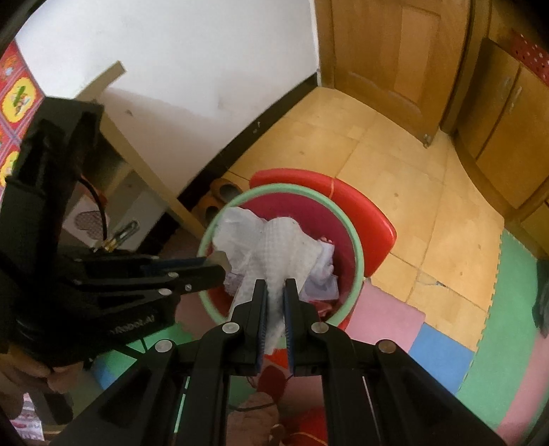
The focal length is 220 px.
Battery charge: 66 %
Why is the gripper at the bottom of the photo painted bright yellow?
The gripper isn't bright yellow; it's black.
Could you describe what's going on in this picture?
A black gripper reaches over a round container on the floor, with crumpled white material in front of and inside it. The floor is partly light wood-look and partly covered by colourful mats, with wooden doors or cabinets in the background. A patterned cloth hangs at the left edge.
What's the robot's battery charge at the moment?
66 %
Depth estimate for the point at (152,175), please. Use a full sentence.
The photo places the point at (152,175) at a depth of 362 mm.
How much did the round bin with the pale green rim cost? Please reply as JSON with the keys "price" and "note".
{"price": null, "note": "The photo doesn't show what the bin cost, so I can't tell."}
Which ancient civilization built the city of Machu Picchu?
The Inca
Depth estimate for the white paper towel at (283,247), please. Use a full sentence.
The depth of the white paper towel at (283,247) is 121 mm.
